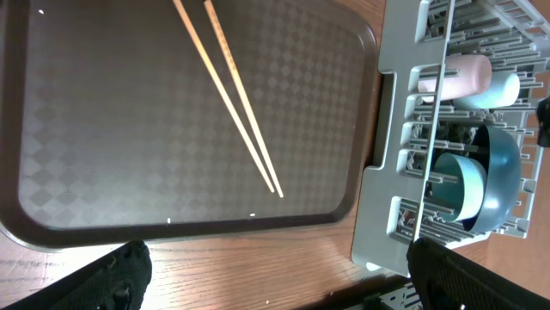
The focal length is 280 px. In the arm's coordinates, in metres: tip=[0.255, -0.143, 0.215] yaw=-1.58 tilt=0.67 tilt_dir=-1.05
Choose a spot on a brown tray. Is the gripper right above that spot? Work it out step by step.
Brown tray: pixel (125, 156)
Spot straight below the gripper: (150, 163)
Offset right in the picture: about -0.022 m
Offset up in the picture: about 0.008 m
Picture right, in the arm's axes = (cos(yaw), sin(yaw)) = (cos(-1.58), sin(-1.58)) = (-0.009, -1.000)
Picture up, in the arm's axes = (-sin(yaw), cos(yaw)) = (1.000, -0.009)
Move = offset right * picture right + offset up * picture up = -0.022 * (-0.009, -1.000) + 0.008 * (1.000, -0.009) = (0.008, 0.022) m
Goal = tip + move = (0.255, -0.143) + (0.008, 0.022) = (0.263, -0.121) m
Length of the move = sqrt(0.008^2 + 0.022^2) = 0.023 m
Lined up (within 0.02 m)? 0.023 >= 0.02, so no
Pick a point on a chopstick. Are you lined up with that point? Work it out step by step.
Chopstick: pixel (224, 42)
Spot straight below the gripper: (150, 163)
Offset right in the picture: about 0.080 m
Offset up in the picture: about 0.126 m
Picture right, in the arm's axes = (cos(yaw), sin(yaw)) = (cos(-1.58), sin(-1.58)) = (-0.009, -1.000)
Picture up, in the arm's axes = (-sin(yaw), cos(yaw)) = (1.000, -0.009)
Move = offset right * picture right + offset up * picture up = 0.080 * (-0.009, -1.000) + 0.126 * (1.000, -0.009) = (0.125, -0.081) m
Goal = tip + move = (0.255, -0.143) + (0.125, -0.081) = (0.380, -0.224) m
Length of the move = sqrt(0.125^2 + (-0.081)^2) = 0.149 m
Lined up (within 0.02 m)? 0.149 >= 0.02, so no
